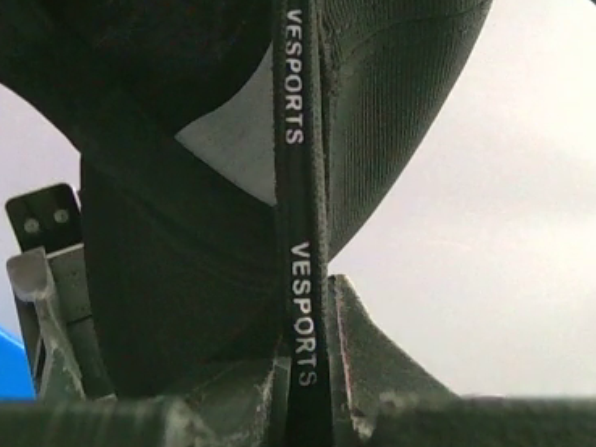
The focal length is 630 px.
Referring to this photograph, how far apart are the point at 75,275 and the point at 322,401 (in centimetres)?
26.5

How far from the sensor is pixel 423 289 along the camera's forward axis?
848mm

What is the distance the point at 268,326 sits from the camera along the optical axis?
10.7cm

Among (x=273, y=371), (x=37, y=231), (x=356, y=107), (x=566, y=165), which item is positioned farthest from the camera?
(x=566, y=165)

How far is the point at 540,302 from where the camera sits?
2.750 ft

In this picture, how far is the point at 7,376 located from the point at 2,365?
0.050 ft

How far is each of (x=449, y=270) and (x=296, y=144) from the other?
0.772 m

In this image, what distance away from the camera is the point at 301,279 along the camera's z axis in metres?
0.103

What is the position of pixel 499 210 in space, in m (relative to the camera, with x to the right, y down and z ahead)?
(0.273, -0.018, 0.836)

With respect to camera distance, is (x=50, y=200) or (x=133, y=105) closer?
(x=133, y=105)

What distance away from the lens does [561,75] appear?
819 mm

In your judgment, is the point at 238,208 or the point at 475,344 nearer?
the point at 238,208

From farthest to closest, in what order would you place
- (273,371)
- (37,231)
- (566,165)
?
(566,165) > (37,231) > (273,371)

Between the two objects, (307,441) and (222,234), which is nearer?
(307,441)

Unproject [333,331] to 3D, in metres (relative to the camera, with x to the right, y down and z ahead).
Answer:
(0.006, 0.018, 0.104)

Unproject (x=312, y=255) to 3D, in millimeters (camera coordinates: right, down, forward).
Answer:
(2, 5, 103)

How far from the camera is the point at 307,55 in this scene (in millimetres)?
106

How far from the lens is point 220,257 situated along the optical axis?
167 mm

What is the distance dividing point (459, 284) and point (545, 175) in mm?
188

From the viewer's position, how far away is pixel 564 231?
83.2cm

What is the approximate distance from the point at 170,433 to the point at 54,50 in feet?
0.504

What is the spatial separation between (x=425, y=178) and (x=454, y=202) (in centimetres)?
5.1

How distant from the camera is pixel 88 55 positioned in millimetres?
166
